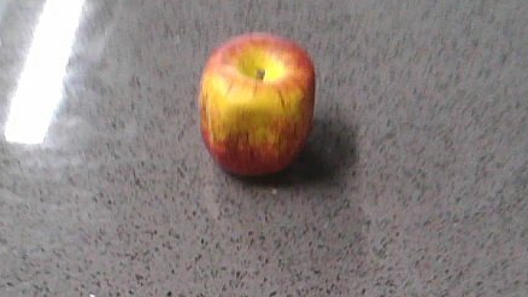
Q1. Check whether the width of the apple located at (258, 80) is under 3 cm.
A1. no

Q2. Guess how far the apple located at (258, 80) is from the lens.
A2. 31.0 cm

